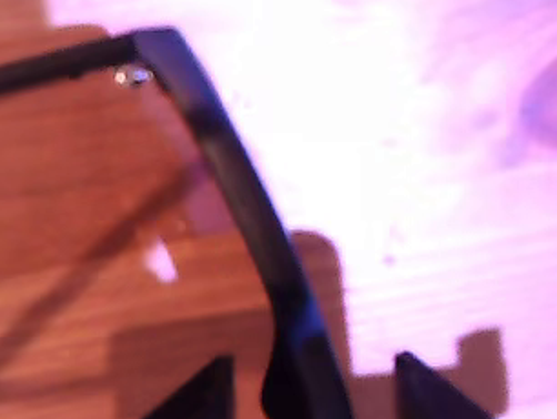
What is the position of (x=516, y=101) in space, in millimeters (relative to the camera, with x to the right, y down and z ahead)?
(43, -20, 149)

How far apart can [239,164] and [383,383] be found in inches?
2.86

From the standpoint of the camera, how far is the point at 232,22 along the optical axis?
13.8 cm

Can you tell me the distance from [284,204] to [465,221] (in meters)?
0.034

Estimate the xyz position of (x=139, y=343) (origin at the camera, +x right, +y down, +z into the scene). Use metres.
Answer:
(-0.024, 0.023, 0.144)

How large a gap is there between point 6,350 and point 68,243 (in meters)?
0.021

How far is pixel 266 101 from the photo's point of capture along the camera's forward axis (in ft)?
0.463

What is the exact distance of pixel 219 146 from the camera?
95 mm

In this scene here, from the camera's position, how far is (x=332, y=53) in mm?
142

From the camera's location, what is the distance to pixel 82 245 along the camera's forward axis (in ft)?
0.459

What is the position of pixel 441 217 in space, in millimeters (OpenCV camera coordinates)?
(30, 1, 150)

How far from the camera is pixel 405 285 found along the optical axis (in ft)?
0.494

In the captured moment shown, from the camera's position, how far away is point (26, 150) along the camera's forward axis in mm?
136

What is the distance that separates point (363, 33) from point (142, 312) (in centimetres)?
6.2

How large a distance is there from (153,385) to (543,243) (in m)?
0.076

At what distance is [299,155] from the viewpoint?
144mm

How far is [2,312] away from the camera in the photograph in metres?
0.139

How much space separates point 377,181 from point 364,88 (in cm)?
1.7
